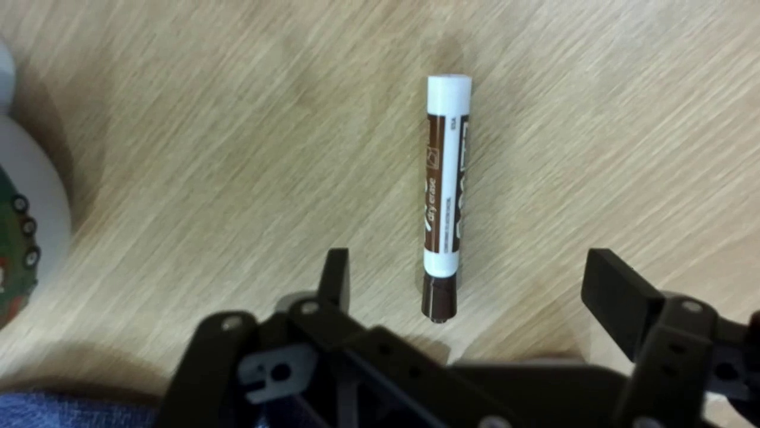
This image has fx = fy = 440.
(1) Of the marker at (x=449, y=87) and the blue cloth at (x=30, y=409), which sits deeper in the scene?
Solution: blue cloth
